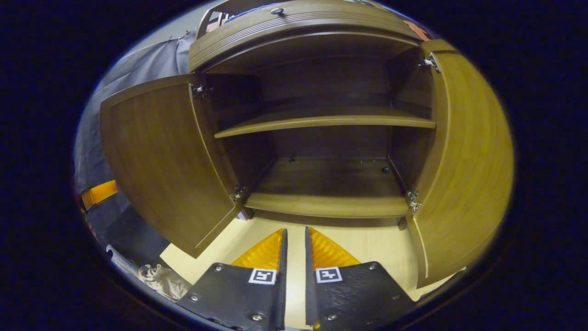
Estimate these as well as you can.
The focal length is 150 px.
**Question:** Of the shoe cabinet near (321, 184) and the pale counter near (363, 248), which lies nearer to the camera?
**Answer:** the pale counter

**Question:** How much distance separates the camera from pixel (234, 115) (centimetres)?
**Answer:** around 40.9 cm

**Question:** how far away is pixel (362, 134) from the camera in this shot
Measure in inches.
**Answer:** around 23.1 in

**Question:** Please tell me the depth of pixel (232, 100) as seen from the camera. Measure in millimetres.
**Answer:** around 391 mm

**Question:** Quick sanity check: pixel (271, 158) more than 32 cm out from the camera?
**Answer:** yep

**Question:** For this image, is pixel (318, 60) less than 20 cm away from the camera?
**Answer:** nope

